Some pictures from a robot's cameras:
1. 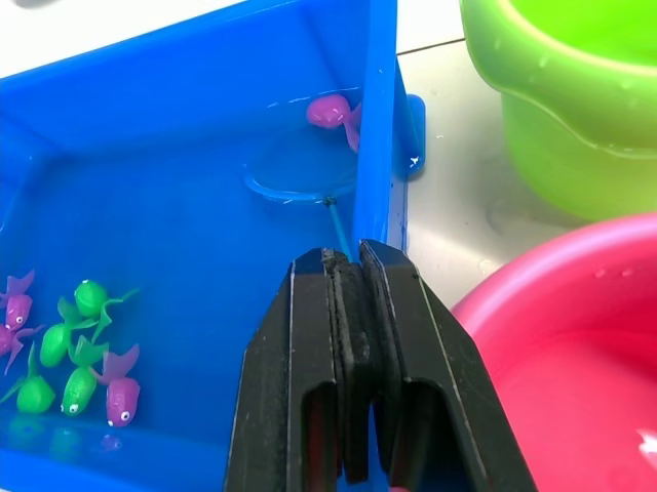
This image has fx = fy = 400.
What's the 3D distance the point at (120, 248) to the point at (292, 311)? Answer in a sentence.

The distance of the point at (120, 248) from the point at (292, 311) is about 0.204 m.

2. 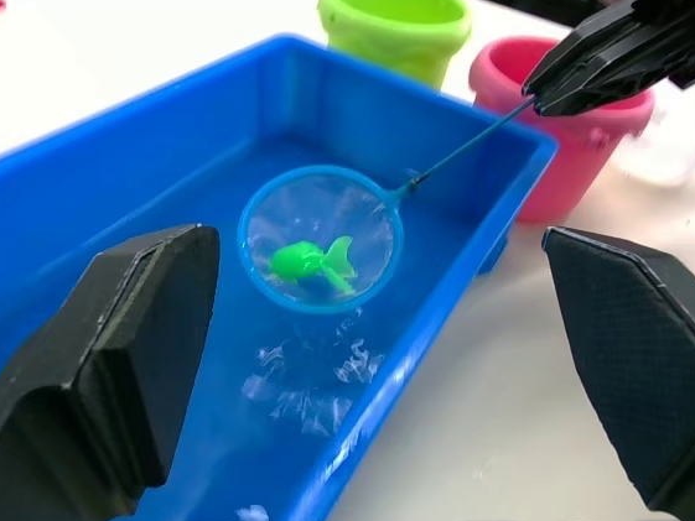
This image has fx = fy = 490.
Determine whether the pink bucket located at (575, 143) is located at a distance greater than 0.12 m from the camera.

Yep

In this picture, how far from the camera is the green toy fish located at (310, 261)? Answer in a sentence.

The green toy fish located at (310, 261) has a depth from the camera of 0.220 m.

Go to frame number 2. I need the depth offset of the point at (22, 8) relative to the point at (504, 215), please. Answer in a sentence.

From the camera, the point at (22, 8) is more distant than the point at (504, 215) by 0.282 m.

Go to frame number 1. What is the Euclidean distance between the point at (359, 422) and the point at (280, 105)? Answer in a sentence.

Measured in 3D, the distance from the point at (359, 422) to the point at (280, 105) is 0.189 m.

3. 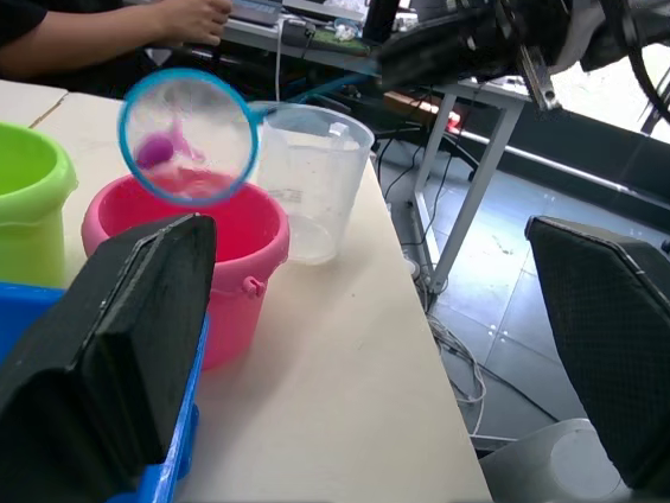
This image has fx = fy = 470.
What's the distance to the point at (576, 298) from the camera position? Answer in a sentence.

The point at (576, 298) lies at roughly 0.080 m from the camera.

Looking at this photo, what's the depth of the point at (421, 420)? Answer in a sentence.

Along the camera's viewing axis, the point at (421, 420) is 0.290 m out.

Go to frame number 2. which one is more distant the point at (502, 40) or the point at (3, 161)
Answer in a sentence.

Out of the point at (502, 40) and the point at (3, 161), the one further from the camera is the point at (502, 40).

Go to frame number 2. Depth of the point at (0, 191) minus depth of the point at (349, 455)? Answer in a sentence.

Taking the point at (349, 455) as the reference, the point at (0, 191) is farther away by 0.066 m.

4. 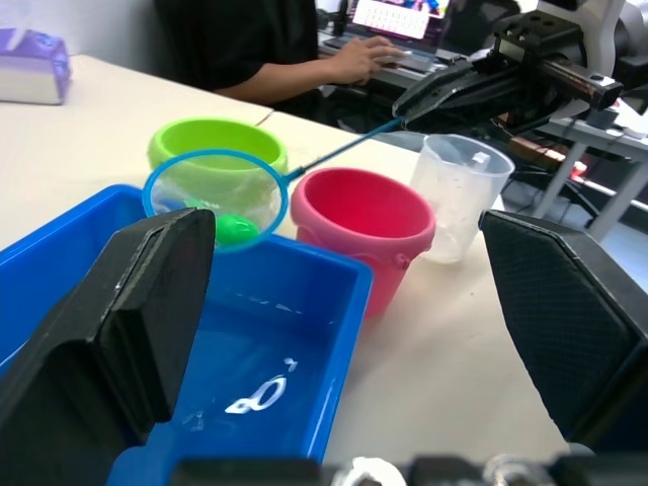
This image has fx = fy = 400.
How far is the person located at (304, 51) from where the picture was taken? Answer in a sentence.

The camera is separated from the person located at (304, 51) by 0.948 m.

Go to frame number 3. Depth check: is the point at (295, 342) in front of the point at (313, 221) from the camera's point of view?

Yep

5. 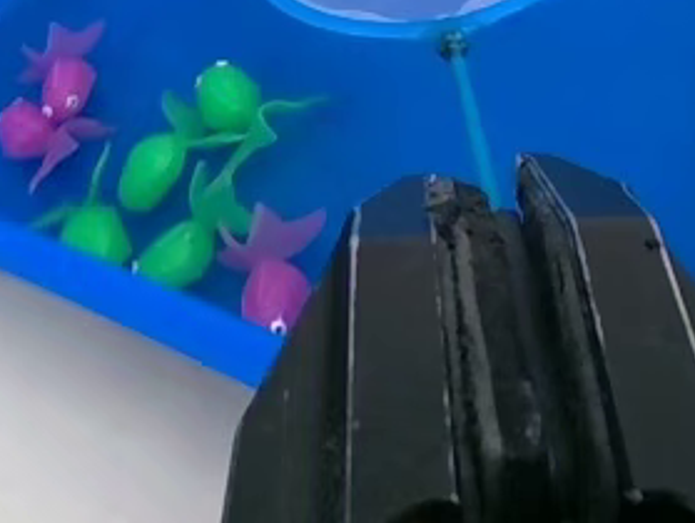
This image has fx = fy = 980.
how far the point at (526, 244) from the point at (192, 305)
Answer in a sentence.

The straight-line distance between the point at (526, 244) and the point at (192, 305) is 0.135 m.

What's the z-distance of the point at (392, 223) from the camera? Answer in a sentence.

From where the picture was taken, the point at (392, 223) is about 0.076 m away.

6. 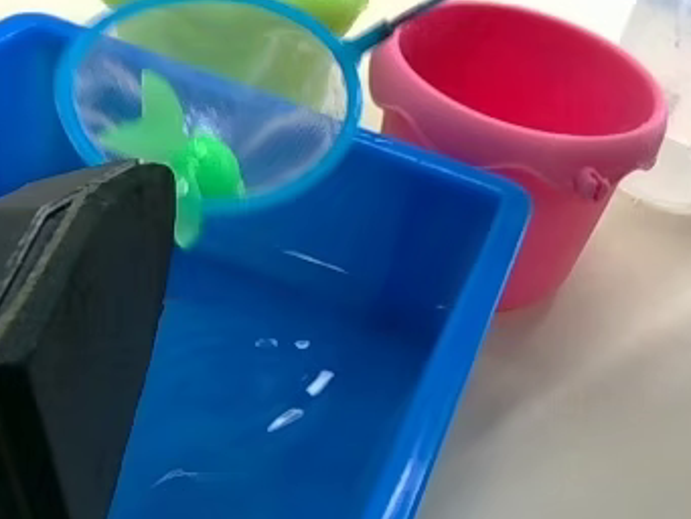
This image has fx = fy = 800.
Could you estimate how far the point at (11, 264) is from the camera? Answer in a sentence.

The point at (11, 264) has a depth from the camera of 0.066 m.

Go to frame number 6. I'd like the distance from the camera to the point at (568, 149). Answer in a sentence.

The distance from the camera to the point at (568, 149) is 0.261 m.

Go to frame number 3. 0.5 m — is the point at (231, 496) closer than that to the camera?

Yep

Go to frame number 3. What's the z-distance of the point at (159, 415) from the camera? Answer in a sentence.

The distance from the camera to the point at (159, 415) is 0.068 m.

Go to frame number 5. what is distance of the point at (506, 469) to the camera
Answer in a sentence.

The z-distance from the camera to the point at (506, 469) is 0.062 m.

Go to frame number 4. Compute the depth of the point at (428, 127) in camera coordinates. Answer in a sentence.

The range from the camera to the point at (428, 127) is 0.223 m.

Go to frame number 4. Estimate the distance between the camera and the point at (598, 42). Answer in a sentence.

The point at (598, 42) lies at roughly 0.216 m from the camera.

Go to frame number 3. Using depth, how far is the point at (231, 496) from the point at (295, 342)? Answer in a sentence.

The distance from the point at (231, 496) to the point at (295, 342) is 0.116 m.

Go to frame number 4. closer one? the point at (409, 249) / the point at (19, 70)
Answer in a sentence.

For the point at (409, 249) versus the point at (19, 70), closer to the camera is the point at (409, 249).

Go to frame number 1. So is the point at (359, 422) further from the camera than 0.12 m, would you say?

Nope

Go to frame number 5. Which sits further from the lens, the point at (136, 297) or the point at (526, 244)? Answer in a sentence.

Between the point at (526, 244) and the point at (136, 297), the object deeper in the scene is the point at (136, 297).

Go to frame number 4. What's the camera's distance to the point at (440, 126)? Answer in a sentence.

From the lens, the point at (440, 126) is about 0.222 m away.

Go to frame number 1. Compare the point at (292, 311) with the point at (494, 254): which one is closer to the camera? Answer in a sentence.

Between the point at (292, 311) and the point at (494, 254), the one more in the foreground is the point at (292, 311).

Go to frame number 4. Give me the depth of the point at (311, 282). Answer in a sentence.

In camera coordinates, the point at (311, 282) has a depth of 0.268 m.

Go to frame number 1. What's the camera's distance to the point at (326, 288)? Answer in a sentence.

The point at (326, 288) has a depth from the camera of 0.069 m.

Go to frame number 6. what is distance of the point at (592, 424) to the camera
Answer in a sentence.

Seen from the camera, the point at (592, 424) lies at a depth of 0.284 m.

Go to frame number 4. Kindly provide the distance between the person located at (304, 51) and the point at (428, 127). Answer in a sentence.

A string stretched from the person located at (304, 51) to the point at (428, 127) would measure 0.833 m.

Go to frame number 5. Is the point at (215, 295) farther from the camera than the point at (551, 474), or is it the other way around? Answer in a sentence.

From the camera's viewpoint, the farther of the point at (215, 295) and the point at (551, 474) is the point at (215, 295).

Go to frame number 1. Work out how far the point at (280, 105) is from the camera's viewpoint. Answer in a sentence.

Judging by eye, the point at (280, 105) is 0.217 m from the camera.

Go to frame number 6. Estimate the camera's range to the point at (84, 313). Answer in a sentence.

The distance from the camera to the point at (84, 313) is 0.069 m.

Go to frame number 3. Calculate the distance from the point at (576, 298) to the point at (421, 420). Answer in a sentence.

The 3D distance between the point at (576, 298) and the point at (421, 420) comes to 0.232 m.

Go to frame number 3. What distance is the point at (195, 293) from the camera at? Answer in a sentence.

The camera depth at the point at (195, 293) is 0.087 m.

